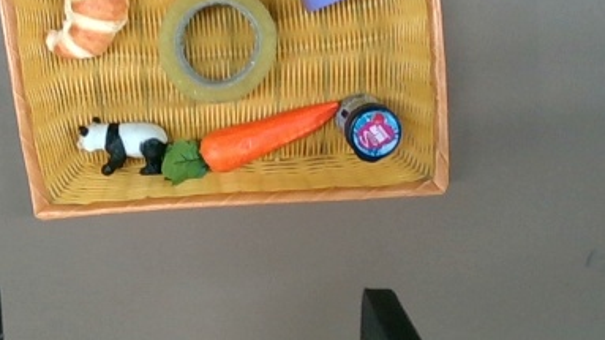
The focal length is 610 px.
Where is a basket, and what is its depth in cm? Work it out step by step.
Pixel: (375, 43)
Opposite edges: (10, 72), (442, 36)
Span in the image = sqrt((442 - 10)^2 + (72 - 36)^2) = 433 px
True span: about 39.9 cm
Distance = focal length * true span / span in the image = 610 * 39.9 / 433 = 56.2 cm
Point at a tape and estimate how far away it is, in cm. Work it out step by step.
Pixel: (199, 87)
Opposite edges: (158, 43), (277, 43)
Span in the image = 277 - 158 = 119 px
True span: about 11.1 cm
Distance = focal length * true span / span in the image = 610 * 11.1 / 119 = 56.9 cm
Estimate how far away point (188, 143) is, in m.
0.61
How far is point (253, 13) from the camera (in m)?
0.57
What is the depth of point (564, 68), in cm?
61.5
